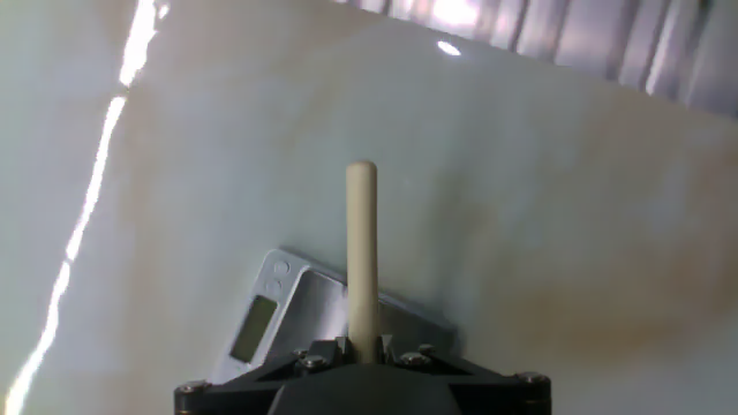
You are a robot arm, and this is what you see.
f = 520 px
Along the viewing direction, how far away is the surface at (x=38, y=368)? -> ~353 mm
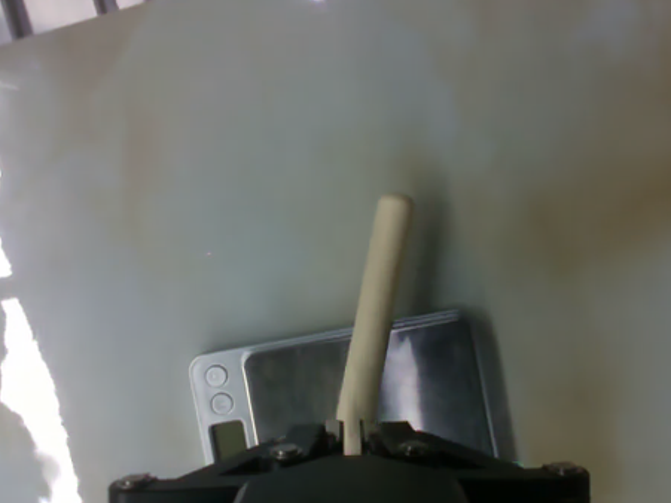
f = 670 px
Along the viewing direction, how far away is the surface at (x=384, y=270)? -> ~268 mm
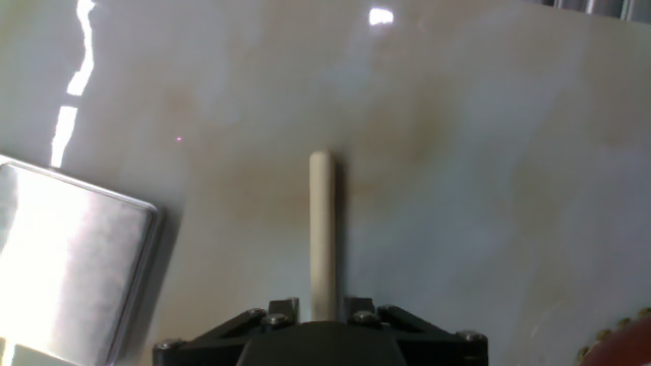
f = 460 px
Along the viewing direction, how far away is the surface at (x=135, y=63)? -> ~290 mm
